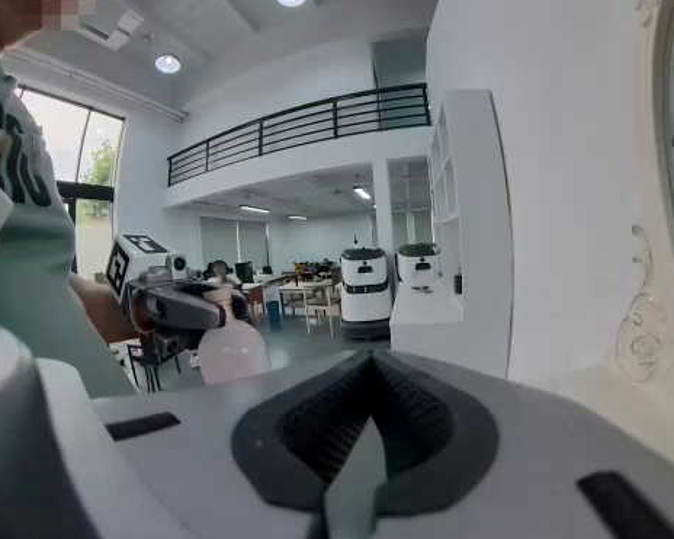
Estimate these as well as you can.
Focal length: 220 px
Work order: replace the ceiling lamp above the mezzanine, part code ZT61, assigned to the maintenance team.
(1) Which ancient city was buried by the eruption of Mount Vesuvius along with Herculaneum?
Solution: Pompeii
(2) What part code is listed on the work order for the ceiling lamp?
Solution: The part code listed is ZT61.
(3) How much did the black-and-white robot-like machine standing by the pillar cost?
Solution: I can't tell its price from the photo.
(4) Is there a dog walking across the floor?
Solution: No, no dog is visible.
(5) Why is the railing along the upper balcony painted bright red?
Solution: It's not red; it's black.
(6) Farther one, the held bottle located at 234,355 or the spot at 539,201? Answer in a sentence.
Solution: The more distant is the spot at 539,201.
